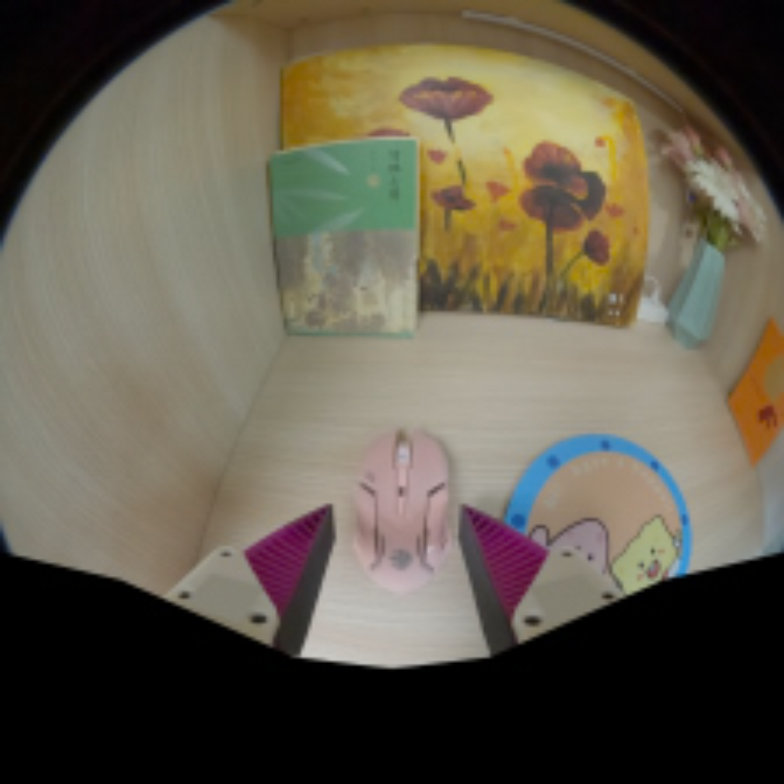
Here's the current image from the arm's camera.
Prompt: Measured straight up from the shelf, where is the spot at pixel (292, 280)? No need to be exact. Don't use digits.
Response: three inches

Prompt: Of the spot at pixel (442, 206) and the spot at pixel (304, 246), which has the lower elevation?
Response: the spot at pixel (304, 246)

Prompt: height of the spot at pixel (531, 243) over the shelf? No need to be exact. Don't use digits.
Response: four inches

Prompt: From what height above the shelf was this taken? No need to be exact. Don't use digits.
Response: nine inches

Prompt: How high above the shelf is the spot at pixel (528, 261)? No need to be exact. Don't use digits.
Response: three inches

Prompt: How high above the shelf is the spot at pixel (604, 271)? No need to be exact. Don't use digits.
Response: three inches

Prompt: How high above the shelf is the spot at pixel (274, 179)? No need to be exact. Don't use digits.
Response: eight inches

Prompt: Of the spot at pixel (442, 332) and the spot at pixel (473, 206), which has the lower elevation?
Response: the spot at pixel (442, 332)

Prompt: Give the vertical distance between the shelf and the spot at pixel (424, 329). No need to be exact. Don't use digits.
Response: zero inches

